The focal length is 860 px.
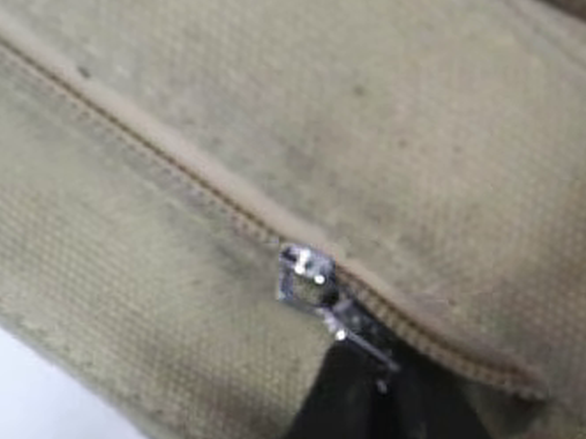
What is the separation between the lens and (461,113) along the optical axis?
0.109m

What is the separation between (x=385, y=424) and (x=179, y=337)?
37 millimetres

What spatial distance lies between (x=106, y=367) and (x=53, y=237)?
0.067ft

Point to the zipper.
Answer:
(330, 304)

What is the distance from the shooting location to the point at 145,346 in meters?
0.128

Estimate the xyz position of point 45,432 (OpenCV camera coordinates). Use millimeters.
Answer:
(-98, 86, 361)

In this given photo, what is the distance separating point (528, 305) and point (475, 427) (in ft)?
0.074

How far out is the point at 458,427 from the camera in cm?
9.2

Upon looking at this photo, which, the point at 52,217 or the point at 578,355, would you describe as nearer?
the point at 578,355

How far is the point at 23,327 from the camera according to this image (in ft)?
0.429

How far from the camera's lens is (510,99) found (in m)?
0.109

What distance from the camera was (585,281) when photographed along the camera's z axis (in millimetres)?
108

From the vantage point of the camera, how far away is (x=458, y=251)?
10.9 cm

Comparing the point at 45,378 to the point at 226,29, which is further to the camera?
the point at 45,378

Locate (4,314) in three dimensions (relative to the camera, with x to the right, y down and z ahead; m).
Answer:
(-0.041, 0.014, 0.131)

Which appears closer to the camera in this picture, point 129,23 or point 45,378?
point 129,23

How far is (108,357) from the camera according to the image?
0.129 m

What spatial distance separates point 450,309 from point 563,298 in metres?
0.015
